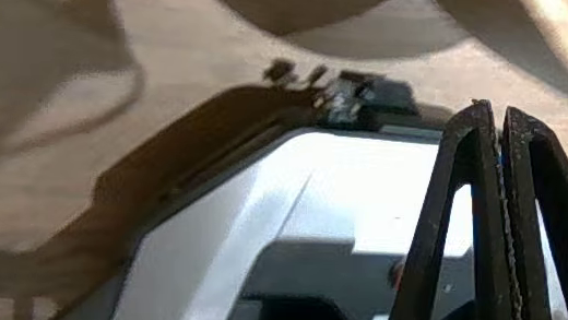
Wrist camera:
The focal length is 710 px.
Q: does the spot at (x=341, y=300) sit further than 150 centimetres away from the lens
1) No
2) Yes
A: 1) No
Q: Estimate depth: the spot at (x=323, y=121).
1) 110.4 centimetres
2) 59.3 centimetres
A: 2) 59.3 centimetres
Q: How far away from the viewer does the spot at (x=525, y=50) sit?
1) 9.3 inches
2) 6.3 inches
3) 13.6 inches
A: 1) 9.3 inches
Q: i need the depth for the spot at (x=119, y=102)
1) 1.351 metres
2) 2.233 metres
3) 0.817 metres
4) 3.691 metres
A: 3) 0.817 metres
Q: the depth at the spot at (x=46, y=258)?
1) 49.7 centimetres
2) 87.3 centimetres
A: 2) 87.3 centimetres
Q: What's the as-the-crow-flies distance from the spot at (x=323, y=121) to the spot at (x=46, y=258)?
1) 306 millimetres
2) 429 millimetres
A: 2) 429 millimetres
